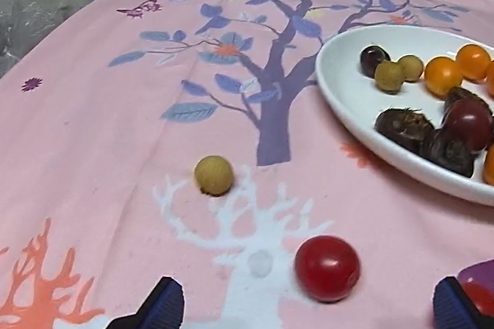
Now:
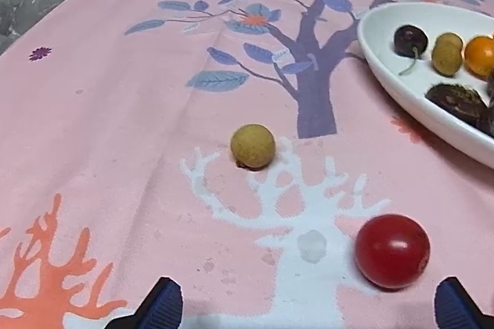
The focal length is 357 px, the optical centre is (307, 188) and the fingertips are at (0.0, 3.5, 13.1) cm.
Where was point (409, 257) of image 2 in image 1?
[339, 273]
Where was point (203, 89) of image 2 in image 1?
[176, 121]
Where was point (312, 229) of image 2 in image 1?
[261, 248]
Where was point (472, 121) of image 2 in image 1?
[415, 145]
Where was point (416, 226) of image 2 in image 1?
[347, 246]
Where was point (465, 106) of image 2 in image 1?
[411, 130]
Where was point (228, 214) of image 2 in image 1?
[190, 235]
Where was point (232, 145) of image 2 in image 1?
[196, 174]
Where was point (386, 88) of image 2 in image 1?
[337, 115]
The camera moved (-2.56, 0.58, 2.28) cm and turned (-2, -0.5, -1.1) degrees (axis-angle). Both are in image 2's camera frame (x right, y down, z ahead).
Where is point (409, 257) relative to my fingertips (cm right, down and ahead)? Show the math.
In image 1: (339, 273)
Lens distortion: small
Corrected for the turn = (339, 273) rotated by (2, 0.5, 1.1) degrees = (340, 261)
Parallax in x = 340 − 409 = -69 px
Pixels from centre = 340 − 307 = 33 px
Depth = (focal length × move right − pixels from centre × move ahead) / parallax = (357 × (-2.56) − 33 × 2.28) / (-69) = (-913.92 − 75.24) / (-69) = -989.16 / (-69) = 14.3 cm
Right of the camera ≈ 4.3 cm
Down from the camera ≈ 2.9 cm
From the fingertips = (right, down, depth) − fingertips = (4.3, 2.9, 14.3) − (0.0, 3.5, 13.1) = (4.3, -0.6, 1.2) cm
Between the fingers? maybe
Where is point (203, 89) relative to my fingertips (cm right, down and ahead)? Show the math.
In image 1: (176, 121)
Lens distortion: too large to triangulate
Depth ≈ 23.1 cm
Right of the camera ≈ -7.1 cm
Down from the camera ≈ -6.8 cm
From the fingertips = (right, down, depth) − fingertips = (-7.1, -6.8, 23.1) − (0.0, 3.5, 13.1) = (-7.1, -10.3, 10.0) cm
Between the fingers? no
